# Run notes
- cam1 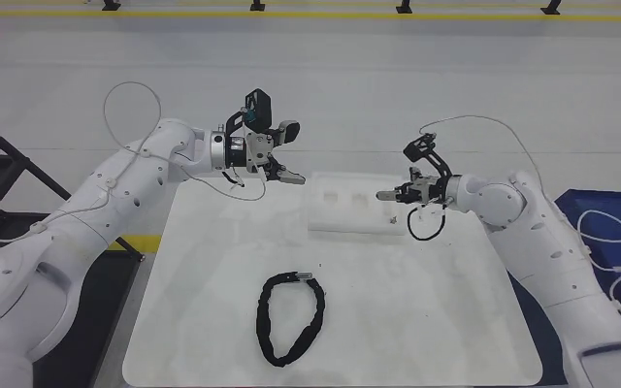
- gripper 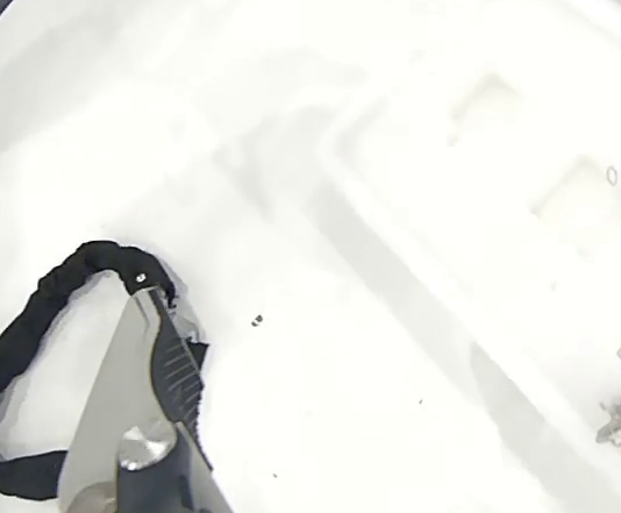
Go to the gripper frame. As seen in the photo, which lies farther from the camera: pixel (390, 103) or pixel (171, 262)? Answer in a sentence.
Of pixel (390, 103) and pixel (171, 262), the camera is farther from pixel (171, 262).
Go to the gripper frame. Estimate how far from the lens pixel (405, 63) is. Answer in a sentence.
The image puts pixel (405, 63) at a depth of 36.2 cm.
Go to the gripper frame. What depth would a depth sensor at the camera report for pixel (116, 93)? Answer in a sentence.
By my estimate, pixel (116, 93) is 54.1 cm from the camera.
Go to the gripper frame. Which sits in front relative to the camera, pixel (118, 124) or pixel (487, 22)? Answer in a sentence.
For pixel (118, 124) versus pixel (487, 22), closer to the camera is pixel (487, 22).
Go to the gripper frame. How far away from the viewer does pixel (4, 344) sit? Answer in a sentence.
The camera's distance to pixel (4, 344) comes out to 50.6 cm.
